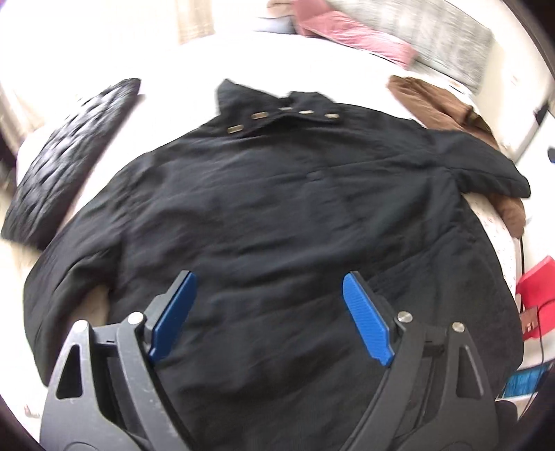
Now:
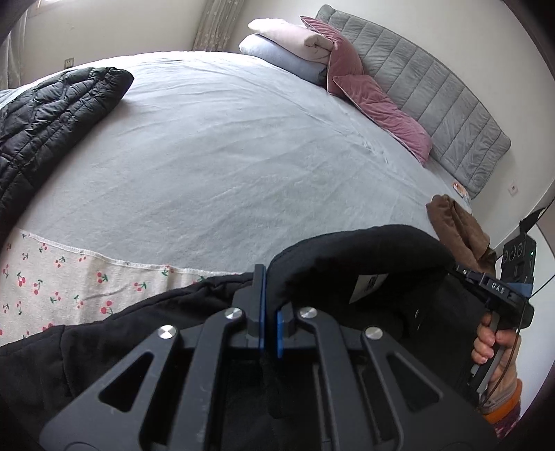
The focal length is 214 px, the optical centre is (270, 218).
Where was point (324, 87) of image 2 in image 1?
[299, 33]
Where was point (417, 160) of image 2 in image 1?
[399, 66]
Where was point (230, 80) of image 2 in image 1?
[210, 57]
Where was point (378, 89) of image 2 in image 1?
[346, 19]
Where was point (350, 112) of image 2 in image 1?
[322, 45]
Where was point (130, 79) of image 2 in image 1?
[138, 83]
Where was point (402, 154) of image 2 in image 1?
[377, 63]
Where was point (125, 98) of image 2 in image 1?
[139, 95]
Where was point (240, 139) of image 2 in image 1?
hidden
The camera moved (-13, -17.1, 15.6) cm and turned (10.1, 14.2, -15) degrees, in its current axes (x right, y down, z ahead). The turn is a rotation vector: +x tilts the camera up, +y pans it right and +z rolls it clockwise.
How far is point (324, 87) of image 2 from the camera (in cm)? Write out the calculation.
Same point in image 1: (299, 33)
Lens distortion: too large to triangulate
Estimated depth ≈ 102.5 cm
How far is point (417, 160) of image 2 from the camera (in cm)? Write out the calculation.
Same point in image 1: (399, 66)
Lens distortion: too large to triangulate
Estimated depth ≈ 87.5 cm
